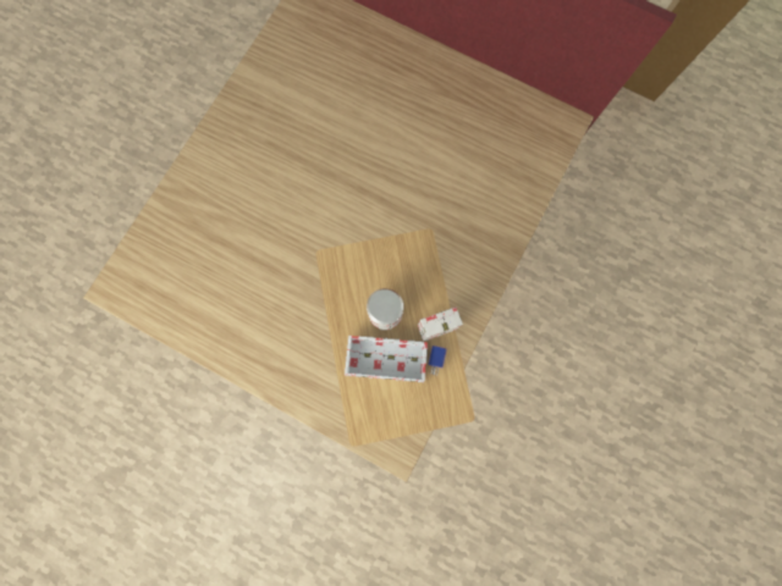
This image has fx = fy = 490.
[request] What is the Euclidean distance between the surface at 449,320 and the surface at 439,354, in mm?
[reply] 104 millimeters
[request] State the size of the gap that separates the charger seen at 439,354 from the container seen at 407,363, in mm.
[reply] 8 millimeters
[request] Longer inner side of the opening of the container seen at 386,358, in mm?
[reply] 157 millimeters
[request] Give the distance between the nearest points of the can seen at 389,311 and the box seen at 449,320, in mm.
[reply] 40 millimeters
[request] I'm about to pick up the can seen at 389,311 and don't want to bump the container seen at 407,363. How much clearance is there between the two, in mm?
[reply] 24 millimeters
